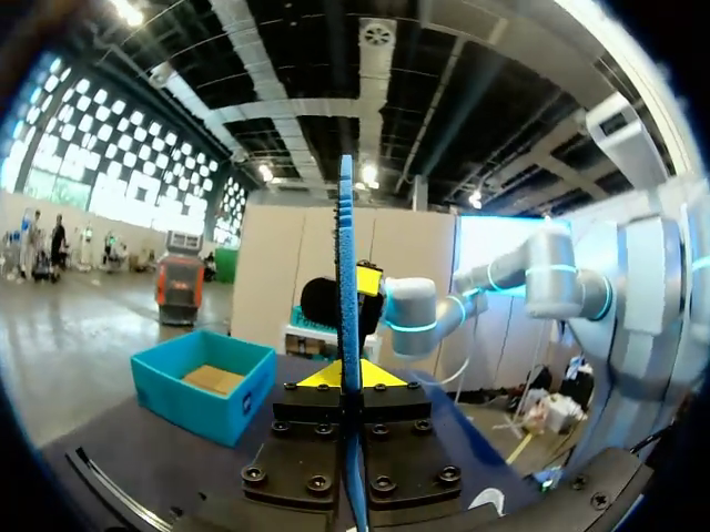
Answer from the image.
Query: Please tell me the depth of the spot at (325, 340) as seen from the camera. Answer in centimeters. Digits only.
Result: 190.9
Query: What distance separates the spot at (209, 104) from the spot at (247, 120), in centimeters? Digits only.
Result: 144.0
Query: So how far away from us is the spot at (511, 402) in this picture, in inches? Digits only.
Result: 70.1
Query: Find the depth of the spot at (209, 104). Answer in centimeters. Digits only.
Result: 464.0
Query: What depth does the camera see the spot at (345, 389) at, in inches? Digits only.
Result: 3.6
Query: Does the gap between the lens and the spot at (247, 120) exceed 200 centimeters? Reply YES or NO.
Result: YES
